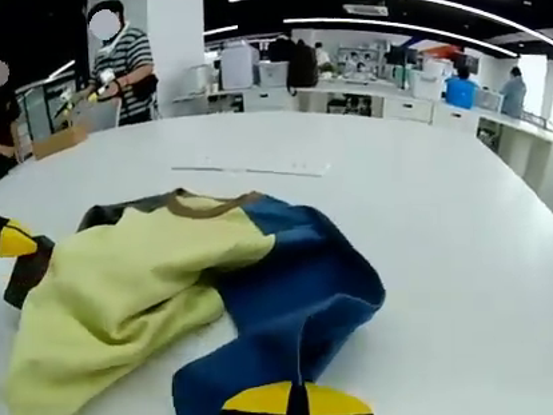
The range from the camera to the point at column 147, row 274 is 0.170 meters.
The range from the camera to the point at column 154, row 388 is 0.136 meters.
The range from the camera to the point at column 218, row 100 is 3.022 meters.
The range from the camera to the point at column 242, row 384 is 0.115 meters.
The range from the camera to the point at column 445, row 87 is 1.895 meters.
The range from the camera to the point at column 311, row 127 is 0.754 meters.
